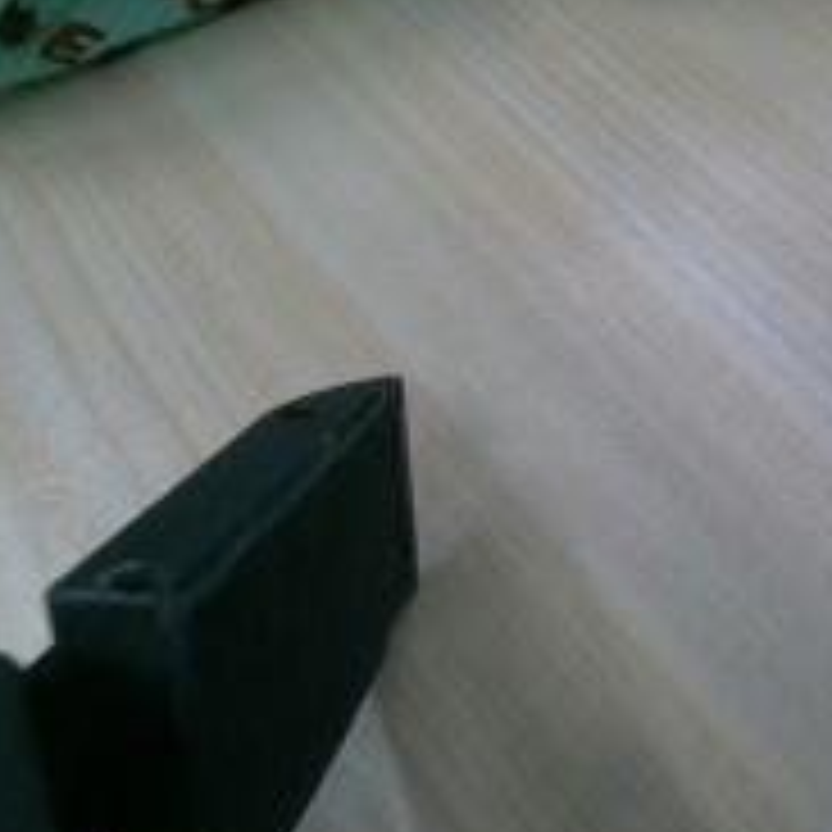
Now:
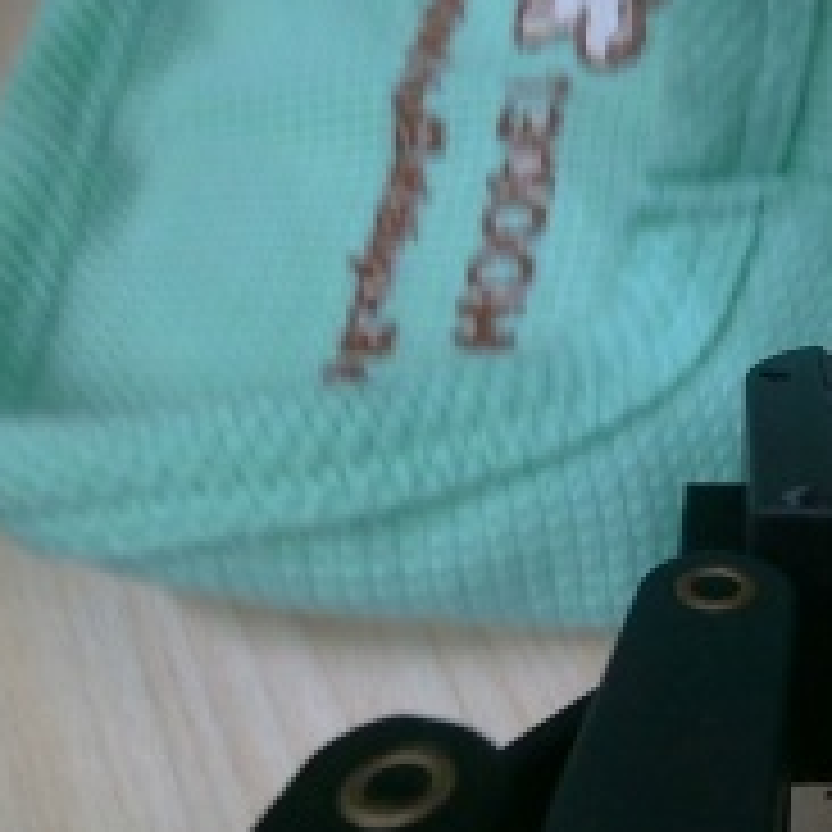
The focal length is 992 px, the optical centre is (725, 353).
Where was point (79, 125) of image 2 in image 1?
out of view
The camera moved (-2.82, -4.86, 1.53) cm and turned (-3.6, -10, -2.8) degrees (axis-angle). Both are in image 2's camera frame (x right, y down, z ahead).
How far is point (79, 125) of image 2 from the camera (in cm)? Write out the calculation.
Match in image 1: out of view, so can't triangulate
Estimated depth ≈ 15.5 cm
